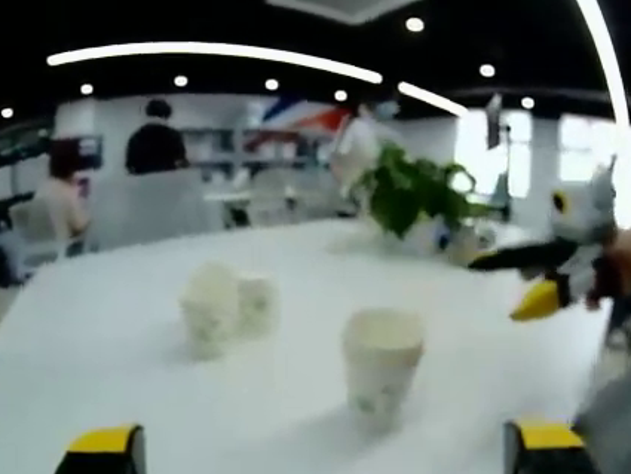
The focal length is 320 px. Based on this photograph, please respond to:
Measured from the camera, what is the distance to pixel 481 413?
0.851 ft

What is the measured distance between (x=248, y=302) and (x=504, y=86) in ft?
17.691

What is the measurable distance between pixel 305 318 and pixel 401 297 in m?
0.200

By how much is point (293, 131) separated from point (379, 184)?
5269 millimetres

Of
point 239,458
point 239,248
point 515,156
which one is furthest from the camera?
point 515,156

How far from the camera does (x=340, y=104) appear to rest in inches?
245.08

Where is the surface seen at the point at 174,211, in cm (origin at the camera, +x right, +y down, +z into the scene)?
(-53.3, -11.2, 112.3)

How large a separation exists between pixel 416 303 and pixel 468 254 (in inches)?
13.21

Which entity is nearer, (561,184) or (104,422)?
(104,422)

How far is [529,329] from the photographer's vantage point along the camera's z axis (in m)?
0.442

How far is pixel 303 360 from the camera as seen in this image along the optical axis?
1.208 feet

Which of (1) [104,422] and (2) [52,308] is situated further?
(2) [52,308]

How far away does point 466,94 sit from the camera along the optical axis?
4.707 m

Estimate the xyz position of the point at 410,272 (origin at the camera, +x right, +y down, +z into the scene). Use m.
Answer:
(0.226, 0.080, 0.727)

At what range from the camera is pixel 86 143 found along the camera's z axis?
7.581ft

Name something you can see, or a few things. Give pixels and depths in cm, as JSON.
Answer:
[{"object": "single upright paper cup", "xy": [382, 364], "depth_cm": 22.3}, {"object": "potted plant", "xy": [412, 192], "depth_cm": 78.7}]

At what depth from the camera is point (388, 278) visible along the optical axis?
0.686 meters

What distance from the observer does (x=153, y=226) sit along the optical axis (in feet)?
3.542
